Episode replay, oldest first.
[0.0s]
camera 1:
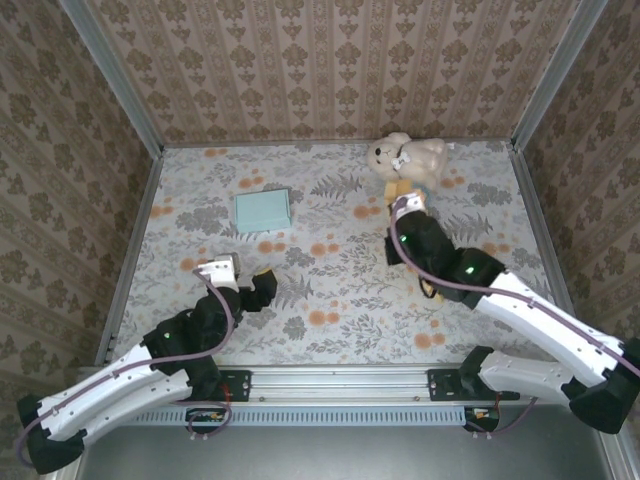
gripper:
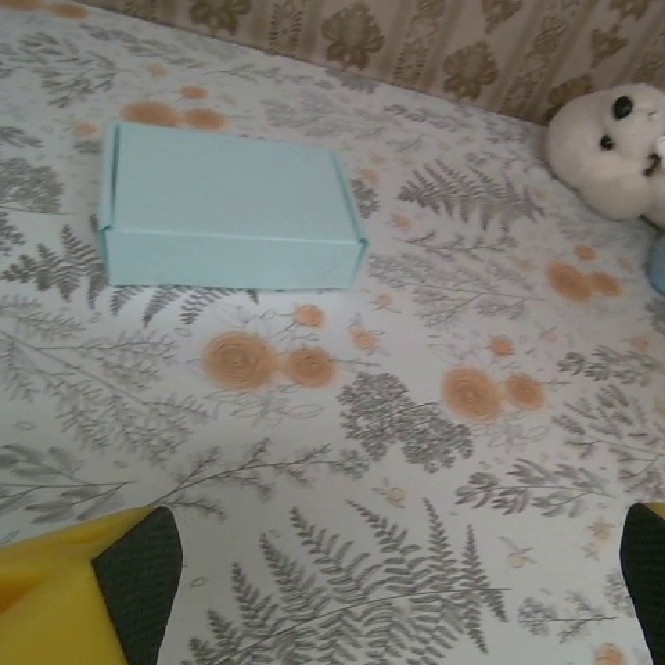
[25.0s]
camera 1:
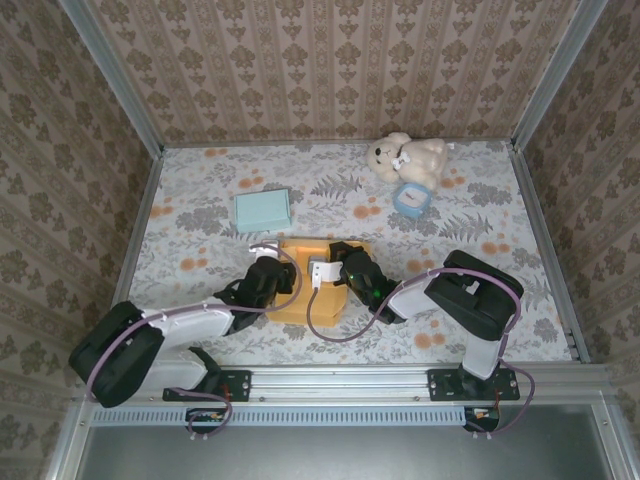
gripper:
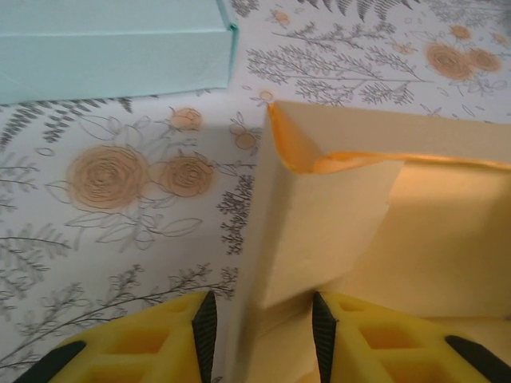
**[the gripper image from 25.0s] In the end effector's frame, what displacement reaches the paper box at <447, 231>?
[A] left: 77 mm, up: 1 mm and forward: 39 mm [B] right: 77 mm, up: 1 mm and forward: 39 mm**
B

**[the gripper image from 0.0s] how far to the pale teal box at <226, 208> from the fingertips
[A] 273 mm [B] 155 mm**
A

